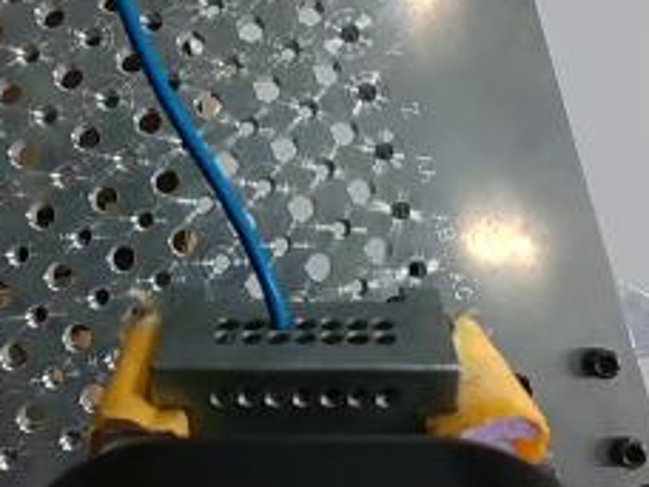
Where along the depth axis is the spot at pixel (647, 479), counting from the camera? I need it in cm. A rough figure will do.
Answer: Around 28 centimetres.
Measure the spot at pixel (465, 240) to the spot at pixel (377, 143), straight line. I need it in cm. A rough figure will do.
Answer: Around 4 centimetres.
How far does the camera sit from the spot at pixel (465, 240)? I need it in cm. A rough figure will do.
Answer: Around 28 centimetres.
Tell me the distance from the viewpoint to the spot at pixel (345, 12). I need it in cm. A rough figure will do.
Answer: Around 28 centimetres.
